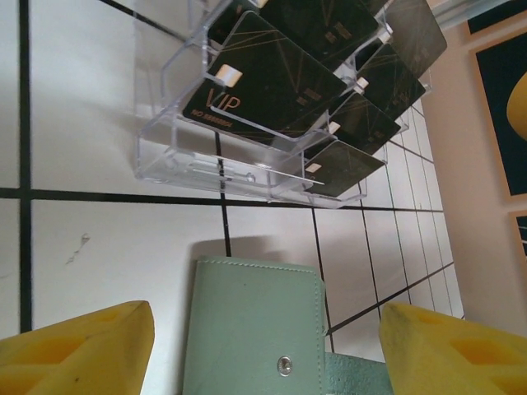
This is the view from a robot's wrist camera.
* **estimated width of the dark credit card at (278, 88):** 5 cm
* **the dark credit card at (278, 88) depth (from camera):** 16 cm
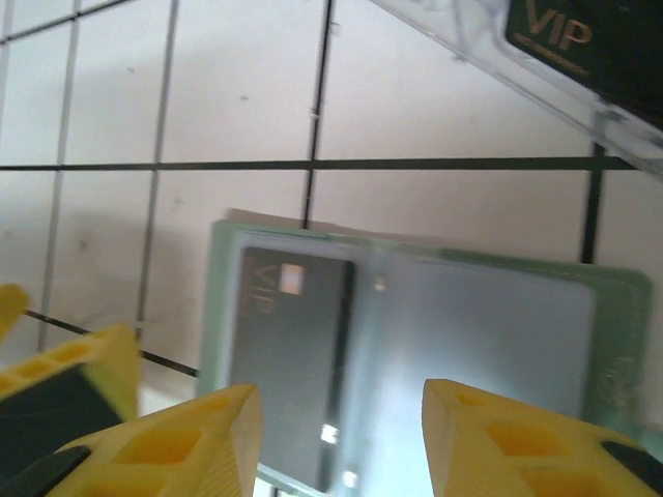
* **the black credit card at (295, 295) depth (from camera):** 16 cm
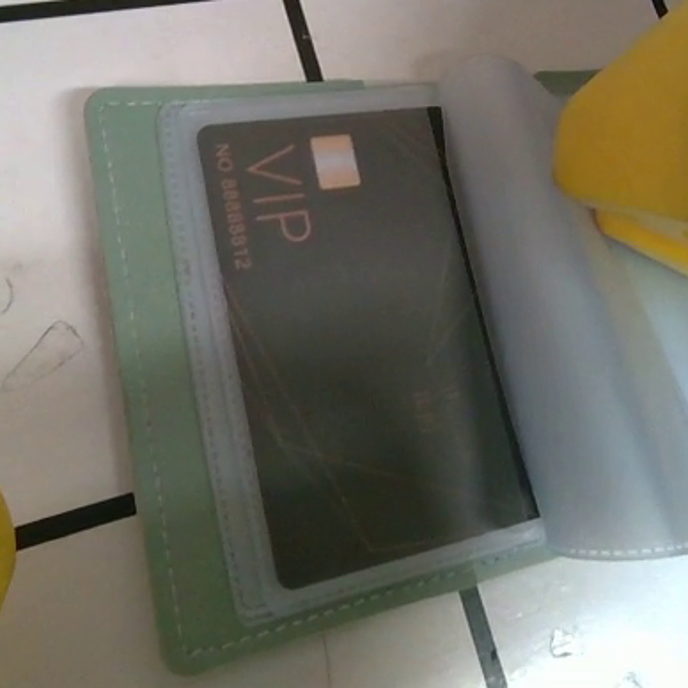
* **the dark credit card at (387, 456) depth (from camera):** 13 cm
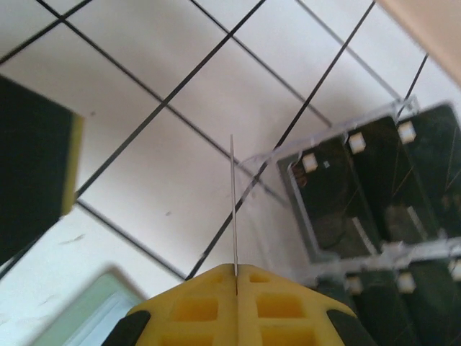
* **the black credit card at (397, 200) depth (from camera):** 19 cm
